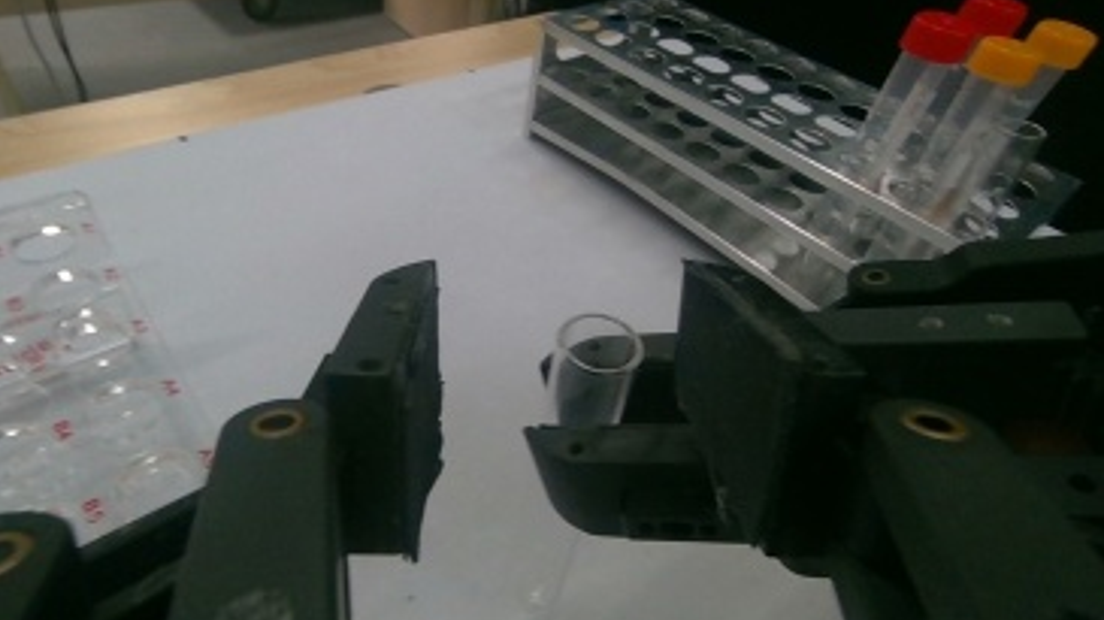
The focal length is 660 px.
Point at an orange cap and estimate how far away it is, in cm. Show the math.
Location: (1060, 40)
Opposite edges: (1037, 24), (1083, 58)
Size in the image = sqrt((1083 - 1037)**2 + (58 - 24)**2) = 57 px
Physical size ~ 2.1 cm
Depth = focal length * physical size / size in the image = 660 * 2.1 / 57 = 24.3 cm
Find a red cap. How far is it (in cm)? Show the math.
Location: (939, 34)
Opposite edges: (912, 24), (966, 51)
Size in the image = sqrt((966 - 912)**2 + (51 - 24)**2) = 60 px
Physical size ~ 2.1 cm
Depth = focal length * physical size / size in the image = 660 * 2.1 / 60 = 23.1 cm
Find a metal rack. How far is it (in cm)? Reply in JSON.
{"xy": [694, 110], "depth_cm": 30.7}
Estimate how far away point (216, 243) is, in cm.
30.3
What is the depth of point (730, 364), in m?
0.087
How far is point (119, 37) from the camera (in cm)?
191.2
